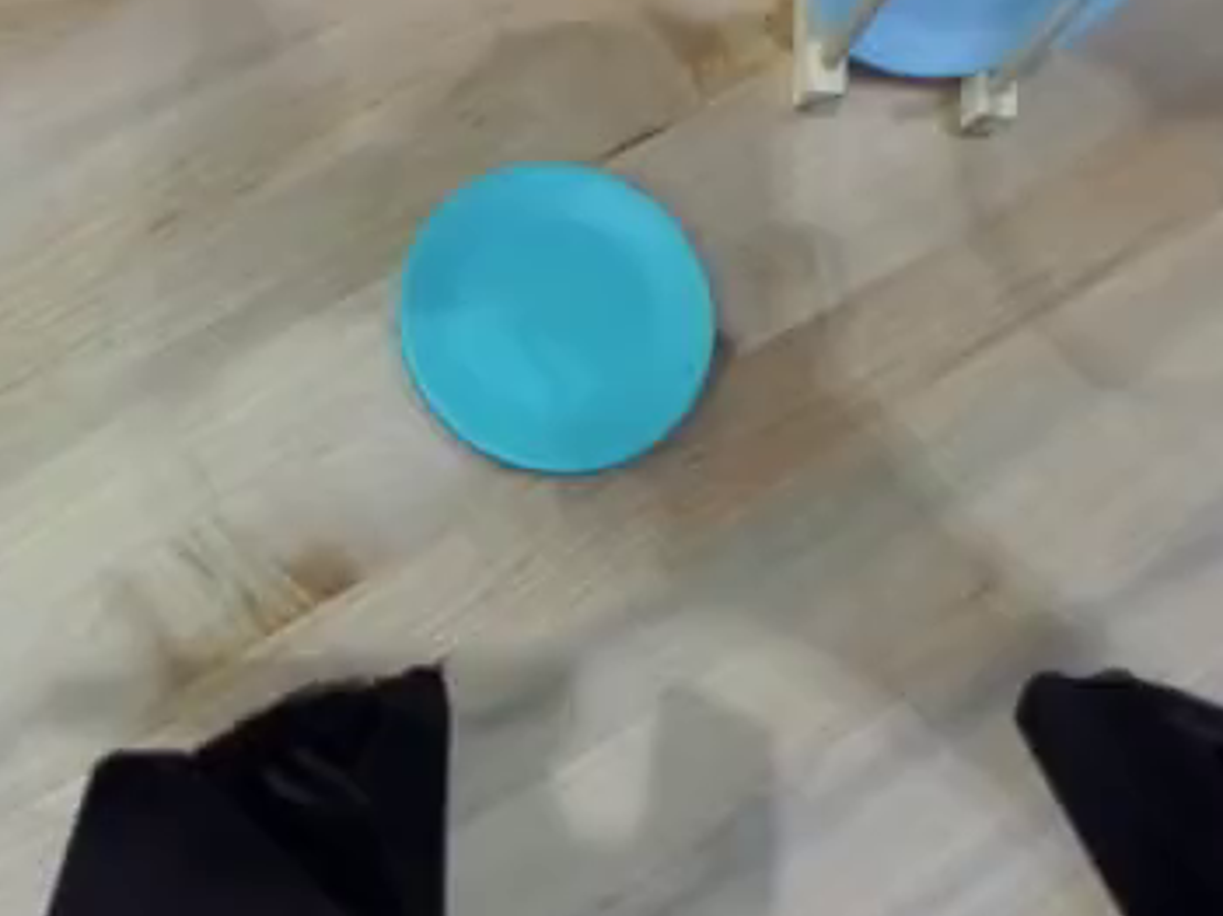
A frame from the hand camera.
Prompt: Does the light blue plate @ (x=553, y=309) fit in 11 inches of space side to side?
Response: yes

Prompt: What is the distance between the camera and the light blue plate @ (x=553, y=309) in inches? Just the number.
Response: 18.1

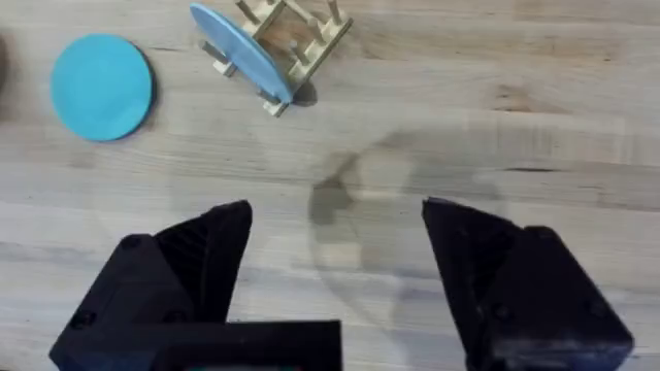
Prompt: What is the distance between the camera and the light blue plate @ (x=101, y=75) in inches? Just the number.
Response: 16.1

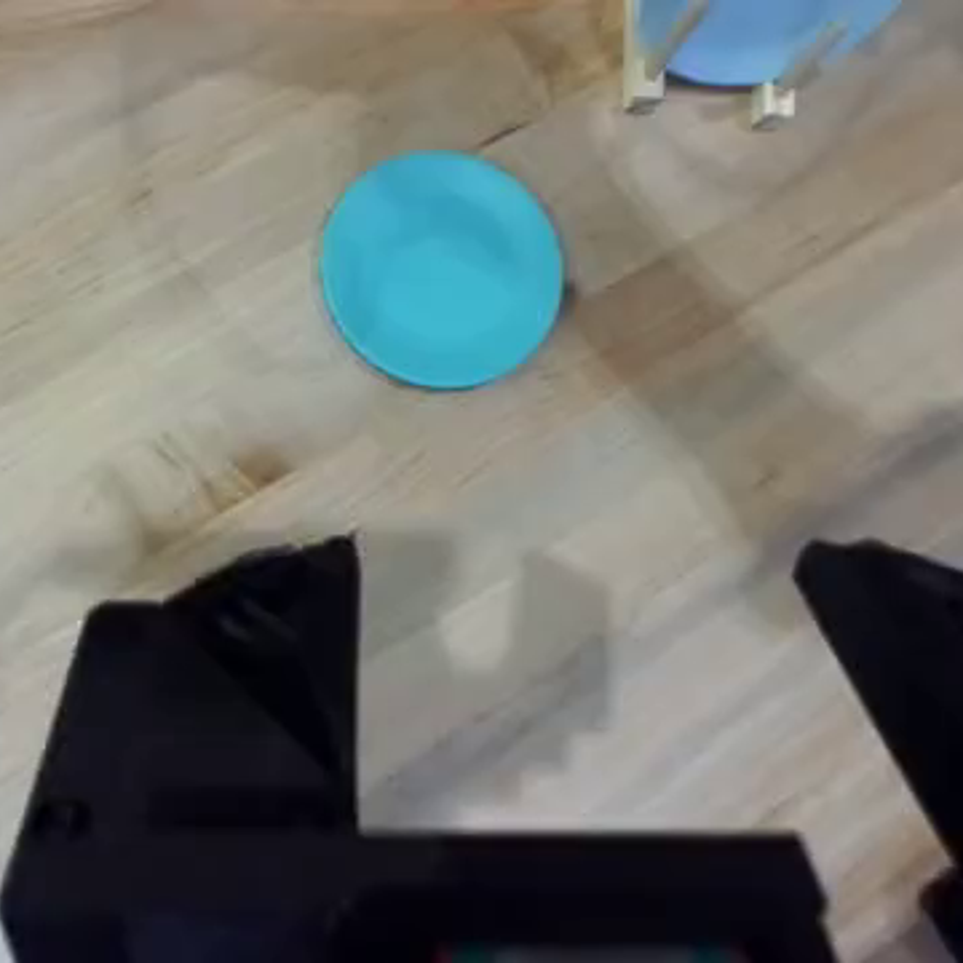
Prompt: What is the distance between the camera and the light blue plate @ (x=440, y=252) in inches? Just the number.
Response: 18.1

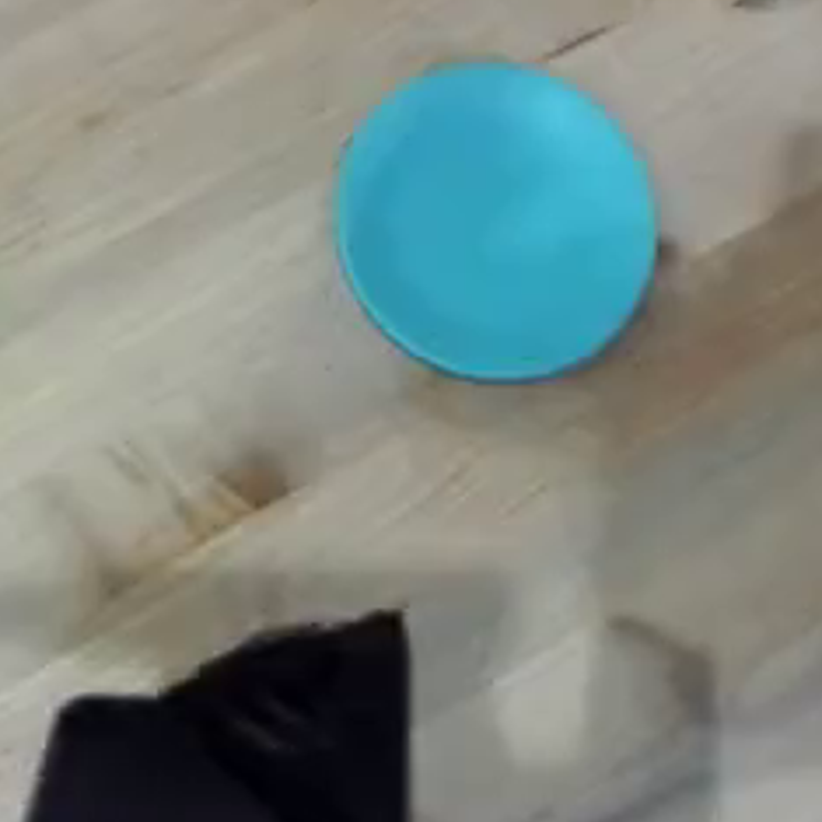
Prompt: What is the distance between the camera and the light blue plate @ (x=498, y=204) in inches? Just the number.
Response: 17.8

